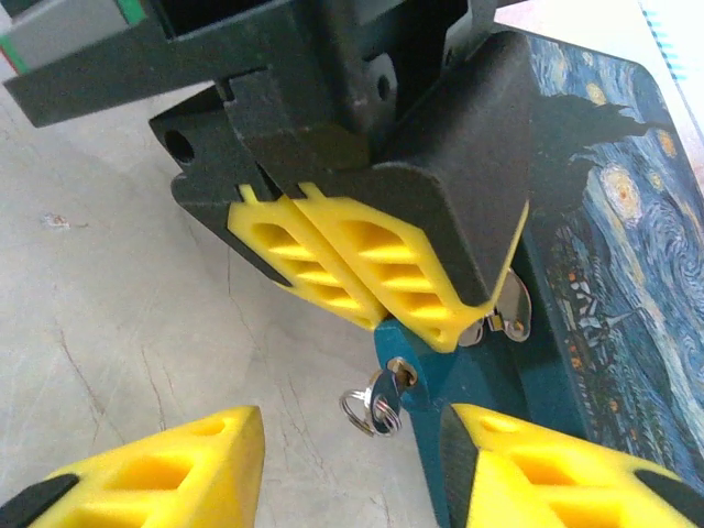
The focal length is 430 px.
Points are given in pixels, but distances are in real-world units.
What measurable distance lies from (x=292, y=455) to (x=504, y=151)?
0.12m

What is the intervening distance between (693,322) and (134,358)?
18.6cm

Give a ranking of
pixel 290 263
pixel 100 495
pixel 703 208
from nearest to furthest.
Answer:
pixel 100 495 < pixel 290 263 < pixel 703 208

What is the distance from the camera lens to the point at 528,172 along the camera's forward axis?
0.09 metres

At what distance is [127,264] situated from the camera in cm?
13.4

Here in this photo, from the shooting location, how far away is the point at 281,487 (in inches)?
5.48

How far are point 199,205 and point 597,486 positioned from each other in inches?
3.10

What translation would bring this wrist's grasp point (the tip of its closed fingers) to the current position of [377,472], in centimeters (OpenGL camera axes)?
(1.0, -4.1, -6.5)

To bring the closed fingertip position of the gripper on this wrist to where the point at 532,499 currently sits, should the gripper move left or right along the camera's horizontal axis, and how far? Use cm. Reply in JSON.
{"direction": "right", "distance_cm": 2.3}

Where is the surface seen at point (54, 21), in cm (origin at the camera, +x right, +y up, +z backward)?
(-4.1, 3.5, -6.1)

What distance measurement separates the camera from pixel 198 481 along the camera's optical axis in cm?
6.3

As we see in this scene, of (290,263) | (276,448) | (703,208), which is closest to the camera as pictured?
(290,263)

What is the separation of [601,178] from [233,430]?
0.459 feet

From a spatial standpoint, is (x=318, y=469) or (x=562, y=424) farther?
(x=318, y=469)

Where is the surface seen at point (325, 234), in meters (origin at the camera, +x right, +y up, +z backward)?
(-0.004, 0.005, -0.073)

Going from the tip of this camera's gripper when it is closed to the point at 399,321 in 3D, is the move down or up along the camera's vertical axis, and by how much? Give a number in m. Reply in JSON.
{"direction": "up", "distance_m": 0.022}

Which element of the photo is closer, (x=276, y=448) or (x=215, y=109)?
(x=215, y=109)

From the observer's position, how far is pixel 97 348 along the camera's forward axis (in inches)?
4.88

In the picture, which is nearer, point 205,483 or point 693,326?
point 205,483

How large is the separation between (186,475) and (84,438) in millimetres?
64

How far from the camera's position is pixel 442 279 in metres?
0.07

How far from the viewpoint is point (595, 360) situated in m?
0.12

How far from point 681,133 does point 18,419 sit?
0.52m

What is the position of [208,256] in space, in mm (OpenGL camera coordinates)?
(-47, 3, -147)

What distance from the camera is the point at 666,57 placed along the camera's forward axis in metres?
0.45

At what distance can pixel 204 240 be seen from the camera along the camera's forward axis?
148 millimetres

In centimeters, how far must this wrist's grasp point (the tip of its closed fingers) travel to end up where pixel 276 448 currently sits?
6.1
